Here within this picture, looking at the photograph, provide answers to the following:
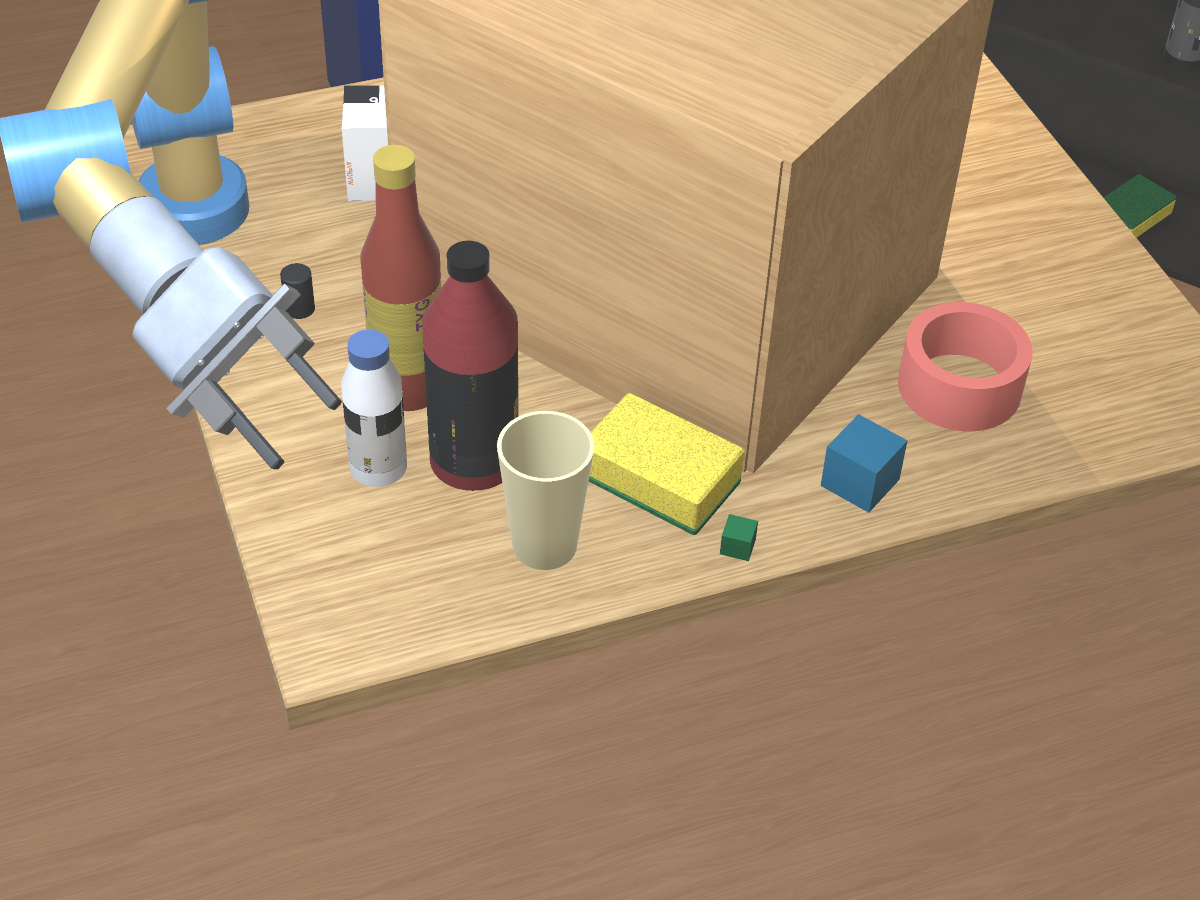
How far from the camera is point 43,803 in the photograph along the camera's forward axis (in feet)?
7.42

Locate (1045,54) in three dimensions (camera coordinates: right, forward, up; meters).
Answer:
(0.698, 3.053, 0.620)

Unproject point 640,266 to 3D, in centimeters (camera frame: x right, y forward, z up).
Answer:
(3.0, 144.5, 13.6)

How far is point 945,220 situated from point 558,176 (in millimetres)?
368

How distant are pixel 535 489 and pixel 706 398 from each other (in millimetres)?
190

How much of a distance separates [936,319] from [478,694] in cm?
99.8

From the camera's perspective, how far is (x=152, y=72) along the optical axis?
1382mm

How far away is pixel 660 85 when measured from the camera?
1.35 m

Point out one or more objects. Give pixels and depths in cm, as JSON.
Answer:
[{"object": "sponge", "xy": [664, 463], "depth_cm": 146.9}, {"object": "cube", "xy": [863, 463], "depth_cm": 146.6}]

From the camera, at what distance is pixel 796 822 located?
7.453 ft

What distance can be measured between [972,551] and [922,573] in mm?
81

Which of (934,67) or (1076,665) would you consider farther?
(1076,665)

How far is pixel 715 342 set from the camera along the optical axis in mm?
1444

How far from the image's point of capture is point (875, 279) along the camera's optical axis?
1.54 m

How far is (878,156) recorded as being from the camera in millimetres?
1423

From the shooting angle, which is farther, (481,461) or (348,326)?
(348,326)

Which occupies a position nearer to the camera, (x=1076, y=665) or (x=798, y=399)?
(x=798, y=399)

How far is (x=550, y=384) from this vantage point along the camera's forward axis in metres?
1.58
